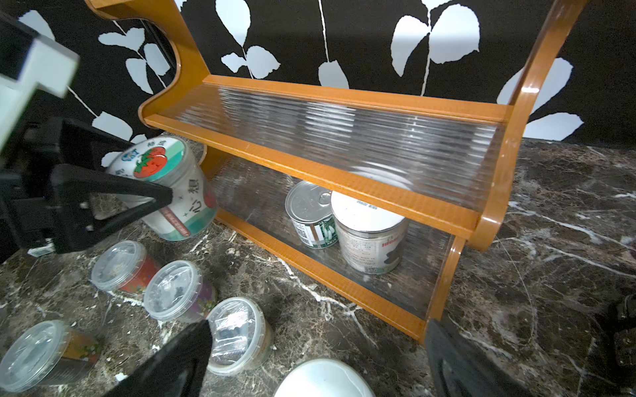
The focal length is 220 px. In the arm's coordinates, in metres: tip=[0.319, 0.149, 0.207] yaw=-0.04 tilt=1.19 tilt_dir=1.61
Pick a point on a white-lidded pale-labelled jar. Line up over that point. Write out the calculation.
White-lidded pale-labelled jar: pixel (368, 237)
Going straight down, the gripper lands at: (341, 366)
Offset right in the picture: about 0.033 m
Offset up in the picture: about 0.096 m
Picture right, in the arm's axes = (cos(yaw), sin(yaw)) = (cos(-0.04), sin(-0.04)) = (0.999, -0.040)
Picture up, in the arm's axes = (-sin(yaw), cos(yaw)) = (0.040, 0.999)
Move = offset right * picture right + offset up * picture up = 0.033 * (0.999, -0.040) + 0.096 * (0.040, 0.999) = (0.037, 0.095) m
New position = tip + move = (0.319, 0.149) + (0.037, 0.095) = (0.356, 0.244) m
Length of the move = sqrt(0.037^2 + 0.095^2) = 0.102 m
Already lined up (within 0.02 m)? 0.102 >= 0.02, so no
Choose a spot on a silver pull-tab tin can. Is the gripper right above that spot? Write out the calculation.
Silver pull-tab tin can: pixel (309, 220)
Going straight down, the gripper lands at: (341, 366)
Offset right in the picture: about -0.032 m
Offset up in the picture: about 0.145 m
Picture right, in the arm's axes = (cos(yaw), sin(yaw)) = (cos(-0.04), sin(-0.04)) = (0.999, -0.040)
Picture up, in the arm's axes = (-sin(yaw), cos(yaw)) = (0.040, 0.999)
Move = offset right * picture right + offset up * picture up = -0.032 * (0.999, -0.040) + 0.145 * (0.040, 0.999) = (-0.026, 0.146) m
New position = tip + move = (0.319, 0.149) + (-0.026, 0.146) = (0.293, 0.295) m
Length of the move = sqrt((-0.026)^2 + 0.146^2) = 0.148 m
Lined up (within 0.02 m)? 0.148 >= 0.02, so no
